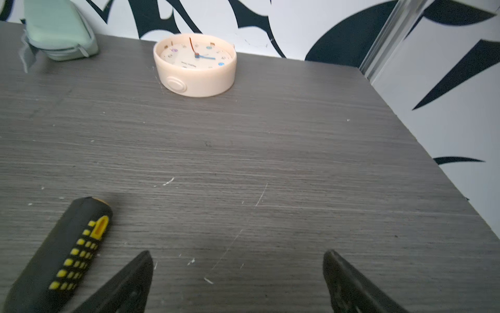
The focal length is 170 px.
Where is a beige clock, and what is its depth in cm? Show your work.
Pixel: (195, 59)
Opposite edges: (156, 65), (236, 65)
Apparent span = 236 − 156 = 80 px
Physical span ≈ 11.0 cm
Depth = focal length × physical span / apparent span = 170 × 11.0 / 80 = 23.4 cm
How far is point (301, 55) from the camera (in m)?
0.411
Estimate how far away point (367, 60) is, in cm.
40.4
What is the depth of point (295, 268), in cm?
13.6
